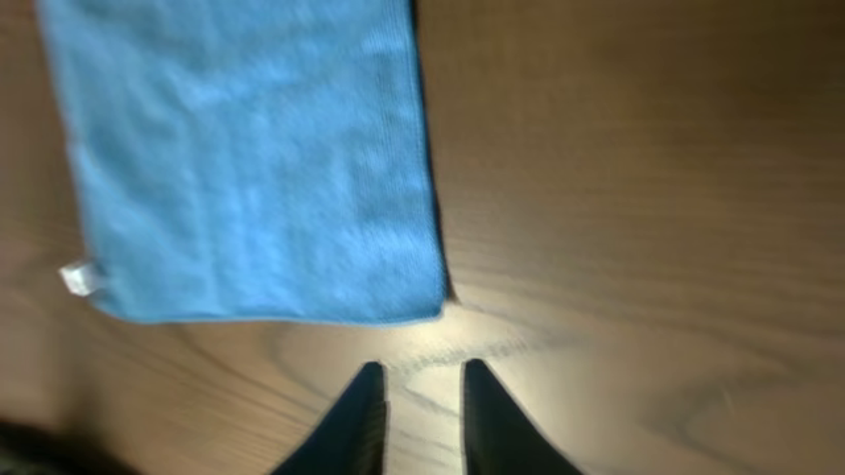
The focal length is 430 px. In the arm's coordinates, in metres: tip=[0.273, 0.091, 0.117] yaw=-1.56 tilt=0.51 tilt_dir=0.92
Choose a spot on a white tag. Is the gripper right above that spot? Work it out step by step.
White tag: pixel (77, 272)
Going straight down, the gripper lands at: (524, 276)
Gap right in the image ~ -0.363 m
Gap up in the image ~ -0.030 m
Image right, in the arm's axes = (cos(yaw), sin(yaw)) = (cos(-1.56), sin(-1.56)) = (0.011, -1.000)
Image up, in the arm's axes = (-sin(yaw), cos(yaw)) = (1.000, 0.011)
Move = gap right * image right + gap up * image up = -0.363 * (0.011, -1.000) + (-0.030) * (1.000, 0.011) = (-0.034, 0.363) m
Goal = tip + move = (0.273, 0.091) + (-0.034, 0.363) = (0.239, 0.454) m
Length of the move = sqrt((-0.034)**2 + 0.363**2) = 0.365 m
Lined up (within 0.02 m)? 0.365 >= 0.02, so no
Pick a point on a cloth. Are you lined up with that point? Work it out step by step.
Cloth: pixel (242, 107)
Going straight down, the gripper lands at: (524, 276)
Gap right in the image ~ -0.174 m
Gap up in the image ~ 0.091 m
Image right, in the arm's axes = (cos(yaw), sin(yaw)) = (cos(-1.56), sin(-1.56)) = (0.011, -1.000)
Image up, in the arm's axes = (-sin(yaw), cos(yaw)) = (1.000, 0.011)
Move = gap right * image right + gap up * image up = -0.174 * (0.011, -1.000) + 0.091 * (1.000, 0.011) = (0.089, 0.175) m
Goal = tip + move = (0.273, 0.091) + (0.089, 0.175) = (0.362, 0.266) m
Length of the move = sqrt(0.089**2 + 0.175**2) = 0.196 m
Lined up (within 0.02 m)? 0.196 >= 0.02, so no
